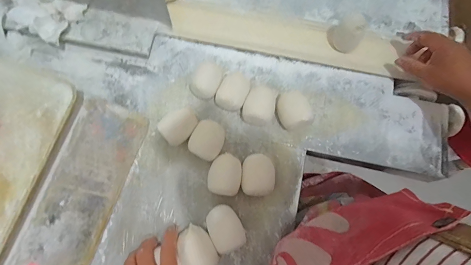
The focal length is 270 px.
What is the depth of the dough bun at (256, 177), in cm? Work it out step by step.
Endpoints: (258, 153), (258, 196)
Actual span ≈ 7.0 cm
Span in the image = 196 − 153 = 43 px
Depth = focal length × actual span ÷ span in the image = 270 × 7.0 ÷ 43 = 44.0 cm
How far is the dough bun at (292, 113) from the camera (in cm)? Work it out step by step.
Endpoints: (292, 90), (292, 130)
Actual span ≈ 6.9 cm
Span in the image = 130 − 90 = 40 px
Depth = focal length × actual span ÷ span in the image = 270 × 6.9 ÷ 40 = 46.6 cm
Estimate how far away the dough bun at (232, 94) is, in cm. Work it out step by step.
Endpoints: (242, 73), (224, 109)
Actual span ≈ 6.9 cm
Span in the image = √((242 − 224)² + (109 − 73)²) = 40 px
Depth = focal length × actual span ÷ span in the image = 270 × 6.9 ÷ 40 = 46.6 cm
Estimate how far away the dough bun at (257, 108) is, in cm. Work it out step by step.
Endpoints: (259, 85), (259, 125)
Actual span ≈ 6.9 cm
Span in the image = 125 − 85 = 40 px
Depth = focal length × actual span ÷ span in the image = 270 × 6.9 ÷ 40 = 46.6 cm
